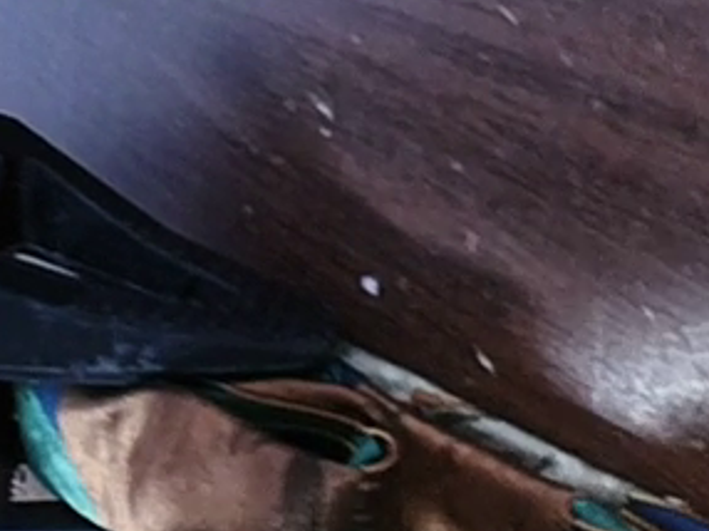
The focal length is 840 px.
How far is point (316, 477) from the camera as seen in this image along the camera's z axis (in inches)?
4.05

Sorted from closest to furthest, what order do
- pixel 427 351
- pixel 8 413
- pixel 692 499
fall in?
pixel 692 499 → pixel 427 351 → pixel 8 413

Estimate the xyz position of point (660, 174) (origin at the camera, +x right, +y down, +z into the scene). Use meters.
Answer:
(0.035, -0.009, 0.092)

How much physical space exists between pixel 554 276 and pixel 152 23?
9.3cm

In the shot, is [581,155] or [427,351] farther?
[427,351]

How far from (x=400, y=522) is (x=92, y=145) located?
0.355ft

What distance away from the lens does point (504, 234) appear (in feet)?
0.35

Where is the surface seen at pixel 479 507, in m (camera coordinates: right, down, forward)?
(0.017, 0.033, 0.110)

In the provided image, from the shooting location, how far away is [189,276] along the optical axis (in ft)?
0.42

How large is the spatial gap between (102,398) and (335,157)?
0.05m

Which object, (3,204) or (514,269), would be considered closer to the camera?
(514,269)

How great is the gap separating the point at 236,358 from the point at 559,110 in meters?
0.05

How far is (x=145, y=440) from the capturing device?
107 millimetres

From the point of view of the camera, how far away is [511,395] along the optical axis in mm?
113

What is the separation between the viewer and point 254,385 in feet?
0.37

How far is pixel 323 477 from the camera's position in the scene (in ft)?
0.34

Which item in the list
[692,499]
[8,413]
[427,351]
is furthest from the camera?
[8,413]

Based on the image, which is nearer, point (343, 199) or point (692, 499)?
point (692, 499)

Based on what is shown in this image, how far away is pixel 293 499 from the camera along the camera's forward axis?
0.10 metres

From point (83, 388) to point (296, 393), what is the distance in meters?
0.03

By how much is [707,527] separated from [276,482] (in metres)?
0.05

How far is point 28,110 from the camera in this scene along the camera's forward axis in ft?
0.65

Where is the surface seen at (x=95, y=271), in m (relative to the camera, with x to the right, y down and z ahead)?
(-0.044, 0.002, 0.138)
